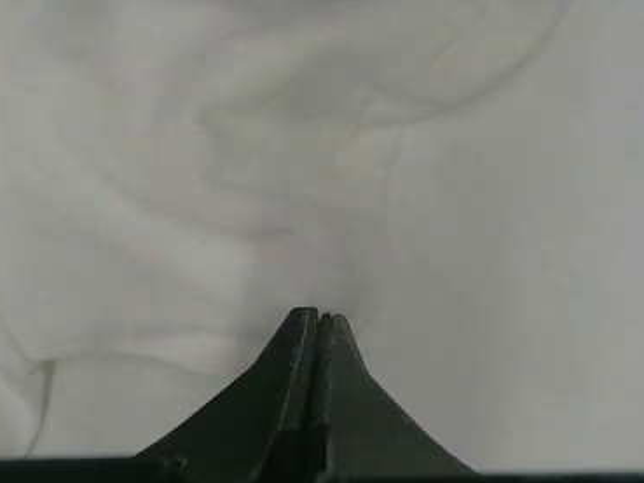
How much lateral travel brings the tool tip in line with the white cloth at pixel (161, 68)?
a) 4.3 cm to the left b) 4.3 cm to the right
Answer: a
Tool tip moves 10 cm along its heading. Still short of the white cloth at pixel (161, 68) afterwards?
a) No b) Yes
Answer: a
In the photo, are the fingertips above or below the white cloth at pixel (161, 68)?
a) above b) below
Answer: b
